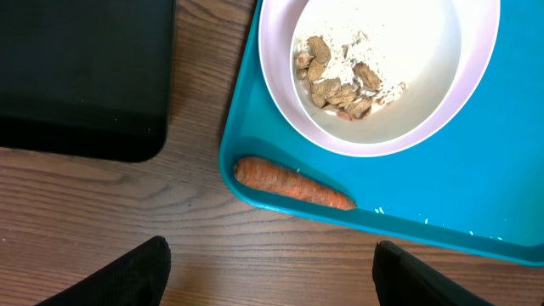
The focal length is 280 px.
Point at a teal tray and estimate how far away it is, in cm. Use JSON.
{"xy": [456, 189], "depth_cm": 28.7}
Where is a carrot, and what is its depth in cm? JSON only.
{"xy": [263, 175], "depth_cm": 23.0}
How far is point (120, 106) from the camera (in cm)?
22.5
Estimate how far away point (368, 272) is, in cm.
31.5
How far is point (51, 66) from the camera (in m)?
0.21
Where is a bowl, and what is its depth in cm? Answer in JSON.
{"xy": [456, 45], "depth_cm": 19.3}
